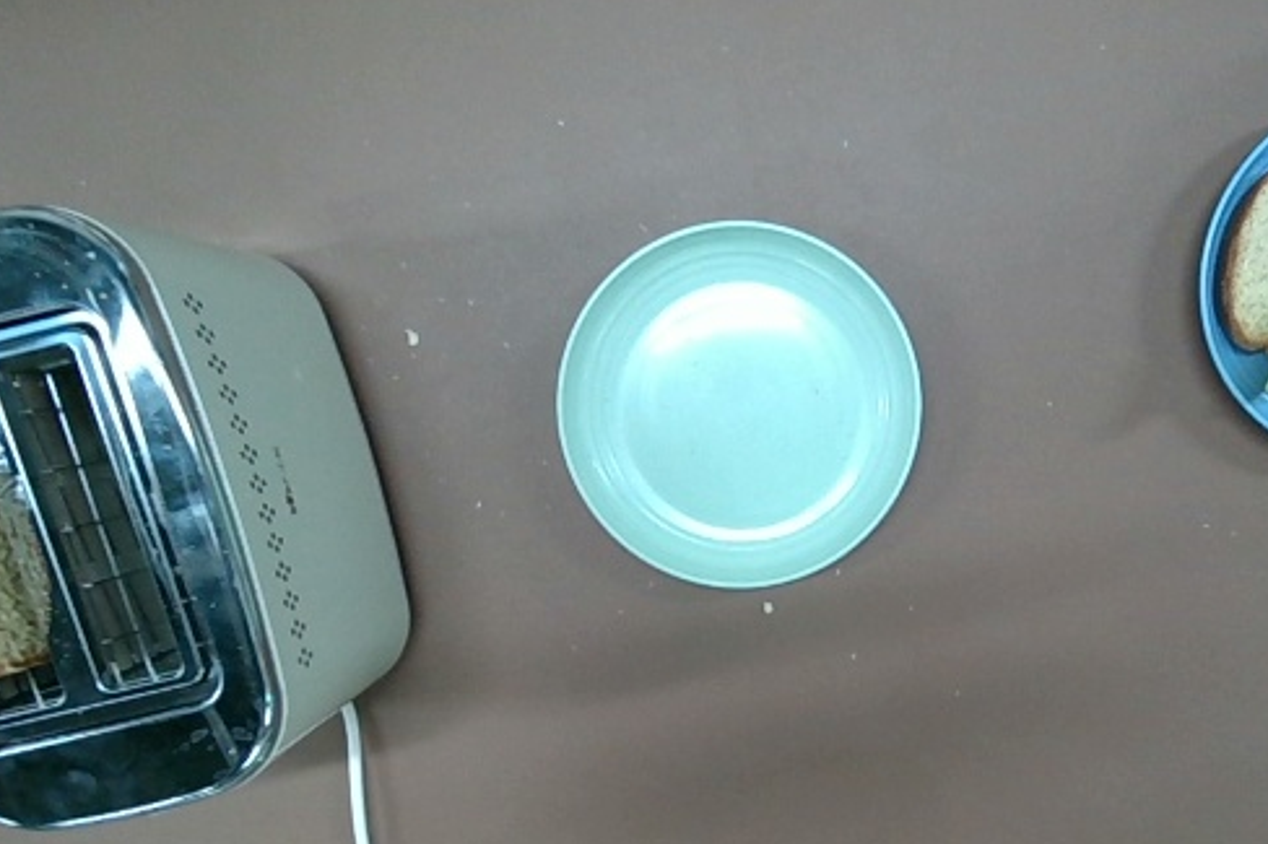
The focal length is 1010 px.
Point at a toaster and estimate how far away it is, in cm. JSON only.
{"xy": [149, 385], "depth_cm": 39.2}
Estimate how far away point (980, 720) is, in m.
0.60
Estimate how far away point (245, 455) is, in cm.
42.9
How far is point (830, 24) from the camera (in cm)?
54.0
